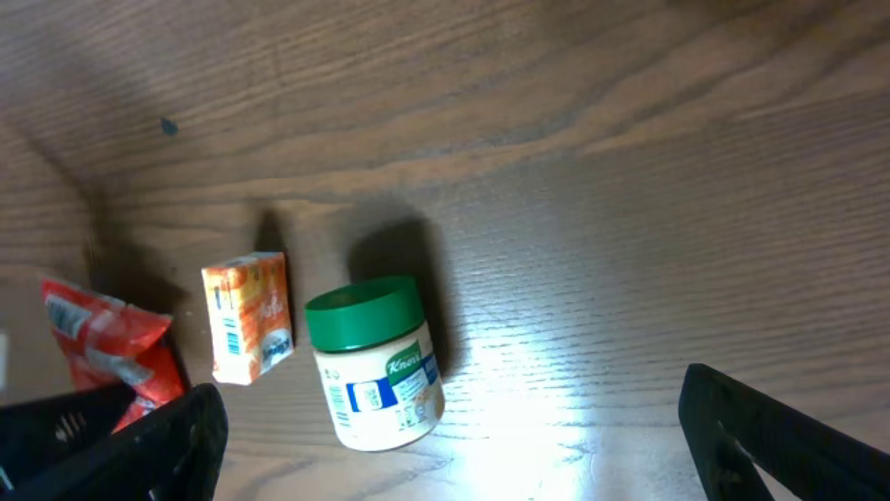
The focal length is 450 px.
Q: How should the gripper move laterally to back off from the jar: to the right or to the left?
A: right
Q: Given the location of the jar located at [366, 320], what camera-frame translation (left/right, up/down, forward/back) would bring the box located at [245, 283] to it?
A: 8.1 centimeters right, 1.6 centimeters down and 4.4 centimeters back
